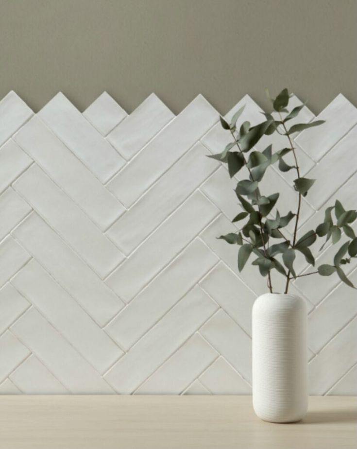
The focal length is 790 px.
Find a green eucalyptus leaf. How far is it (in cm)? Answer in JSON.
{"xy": [304, 126], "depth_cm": 139.5}
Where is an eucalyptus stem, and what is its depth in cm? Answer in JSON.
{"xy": [299, 197], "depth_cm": 149.8}
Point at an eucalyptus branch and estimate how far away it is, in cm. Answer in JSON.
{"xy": [260, 213], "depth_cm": 142.6}
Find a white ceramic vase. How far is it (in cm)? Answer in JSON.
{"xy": [280, 358], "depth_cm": 138.6}
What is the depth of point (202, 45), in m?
1.653
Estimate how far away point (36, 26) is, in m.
1.662
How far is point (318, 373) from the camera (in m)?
1.589
